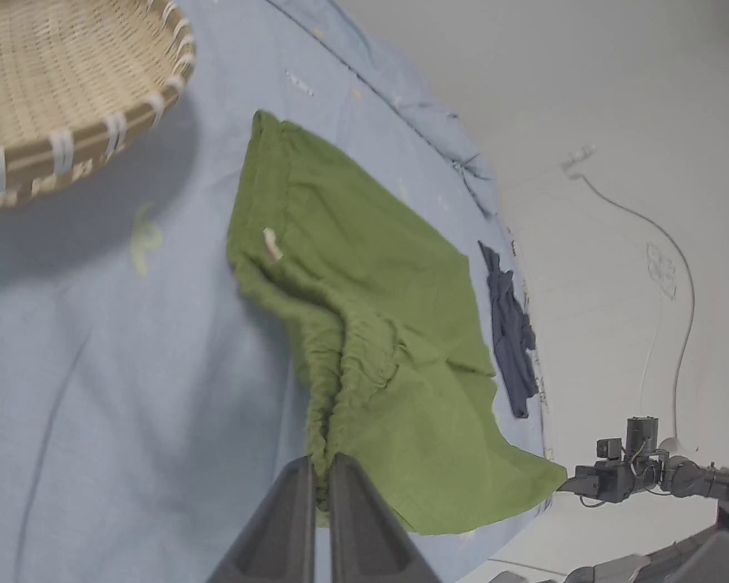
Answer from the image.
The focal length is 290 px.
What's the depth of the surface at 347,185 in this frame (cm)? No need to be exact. 33
